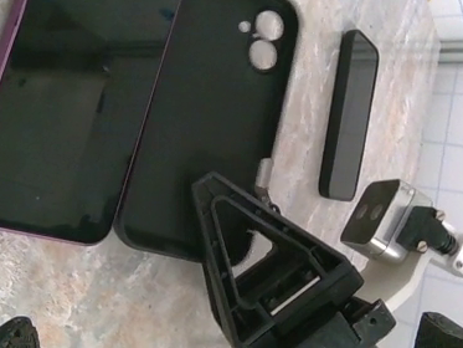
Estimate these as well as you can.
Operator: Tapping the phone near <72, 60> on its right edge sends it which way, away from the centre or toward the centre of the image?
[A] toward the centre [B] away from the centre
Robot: B
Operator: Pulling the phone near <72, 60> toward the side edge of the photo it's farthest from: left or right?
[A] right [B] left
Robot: A
